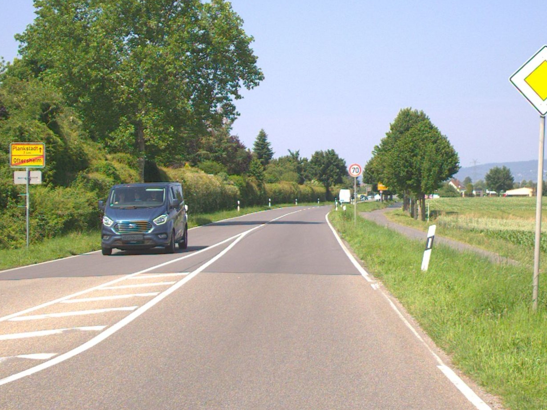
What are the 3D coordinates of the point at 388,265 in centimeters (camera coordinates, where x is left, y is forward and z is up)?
(-235, 3120, -122)

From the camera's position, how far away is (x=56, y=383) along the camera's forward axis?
12.2 metres

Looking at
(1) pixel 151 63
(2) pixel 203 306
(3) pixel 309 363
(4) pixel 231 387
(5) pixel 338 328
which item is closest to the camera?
(4) pixel 231 387

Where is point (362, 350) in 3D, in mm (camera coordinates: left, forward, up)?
(-887, 15163, -1435)

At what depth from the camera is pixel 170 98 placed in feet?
257

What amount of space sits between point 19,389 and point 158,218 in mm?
30024

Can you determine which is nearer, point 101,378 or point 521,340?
point 101,378

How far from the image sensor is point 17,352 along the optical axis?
14.8 meters

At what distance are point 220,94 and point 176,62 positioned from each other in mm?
4510

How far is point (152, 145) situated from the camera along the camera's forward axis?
7984 centimetres

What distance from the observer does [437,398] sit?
37.2 feet

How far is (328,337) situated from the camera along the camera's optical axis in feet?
54.0

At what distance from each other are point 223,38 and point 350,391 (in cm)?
6806

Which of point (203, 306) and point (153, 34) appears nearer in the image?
point (203, 306)

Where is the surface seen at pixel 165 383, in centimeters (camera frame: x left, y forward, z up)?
(86, 1226, -142)

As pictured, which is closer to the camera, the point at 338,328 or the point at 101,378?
the point at 101,378

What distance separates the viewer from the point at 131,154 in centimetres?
7445

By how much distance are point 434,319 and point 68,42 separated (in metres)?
61.2

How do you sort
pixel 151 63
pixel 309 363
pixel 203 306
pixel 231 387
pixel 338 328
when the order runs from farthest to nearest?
pixel 151 63
pixel 203 306
pixel 338 328
pixel 309 363
pixel 231 387

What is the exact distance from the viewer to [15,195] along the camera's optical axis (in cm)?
5054

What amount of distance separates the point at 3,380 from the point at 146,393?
4.95ft

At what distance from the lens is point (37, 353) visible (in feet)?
47.8

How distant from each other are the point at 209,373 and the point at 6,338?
401cm
